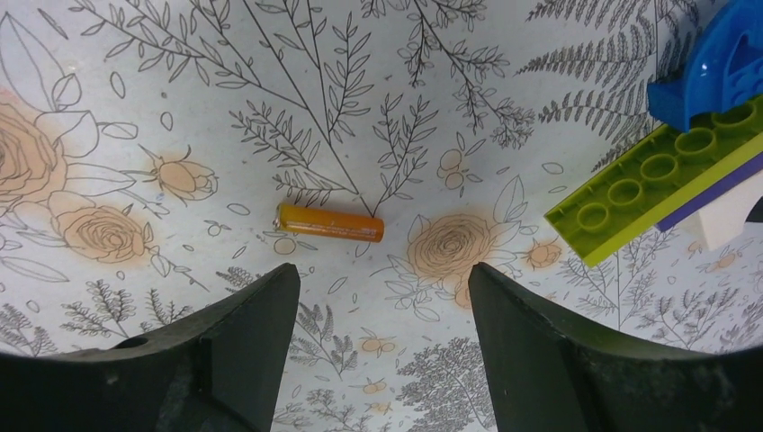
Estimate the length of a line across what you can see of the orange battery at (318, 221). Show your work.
True size ≈ 4.2 cm
Edge pixels: (276, 216), (383, 231)
Apparent size = √((383 − 276)² + (231 − 216)²) = 108 px
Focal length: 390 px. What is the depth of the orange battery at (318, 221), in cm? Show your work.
Depth = focal length × true size ÷ apparent size = 390 × 4.2 ÷ 108 = 15.2 cm
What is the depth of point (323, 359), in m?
0.219
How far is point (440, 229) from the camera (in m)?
0.177
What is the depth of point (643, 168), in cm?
16.5
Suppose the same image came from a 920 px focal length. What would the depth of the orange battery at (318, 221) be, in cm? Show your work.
Depth = focal length × true size ÷ apparent size = 920 × 4.2 ÷ 108 = 35.8 cm
